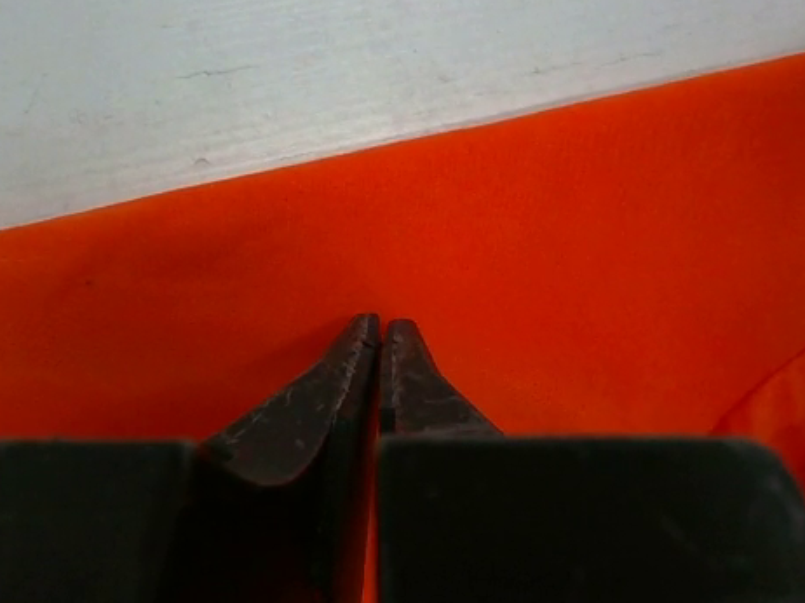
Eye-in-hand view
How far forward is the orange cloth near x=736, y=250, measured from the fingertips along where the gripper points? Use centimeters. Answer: 4.1 centimeters
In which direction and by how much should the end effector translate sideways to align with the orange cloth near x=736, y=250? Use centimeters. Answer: right by 9.7 centimeters
